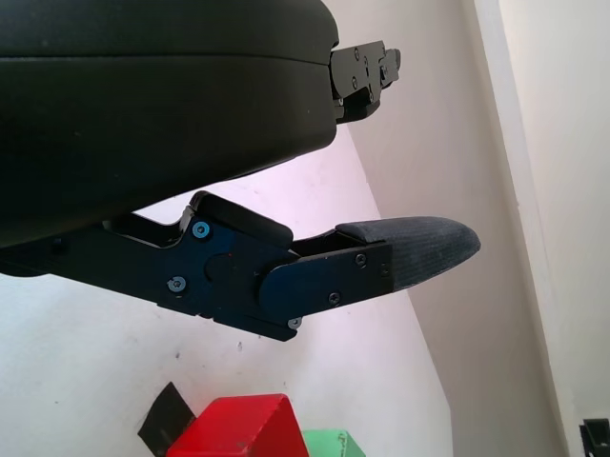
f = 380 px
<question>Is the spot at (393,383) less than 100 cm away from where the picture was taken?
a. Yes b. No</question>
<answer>a.</answer>
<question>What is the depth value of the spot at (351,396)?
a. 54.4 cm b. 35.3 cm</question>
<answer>b.</answer>
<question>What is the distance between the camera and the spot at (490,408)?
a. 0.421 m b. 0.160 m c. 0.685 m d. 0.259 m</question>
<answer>c.</answer>
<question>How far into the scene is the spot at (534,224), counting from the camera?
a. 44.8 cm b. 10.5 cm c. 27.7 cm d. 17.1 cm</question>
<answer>a.</answer>
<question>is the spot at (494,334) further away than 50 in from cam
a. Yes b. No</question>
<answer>b.</answer>
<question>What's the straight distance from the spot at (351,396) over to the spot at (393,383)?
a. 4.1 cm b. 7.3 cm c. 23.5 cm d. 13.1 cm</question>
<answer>d.</answer>
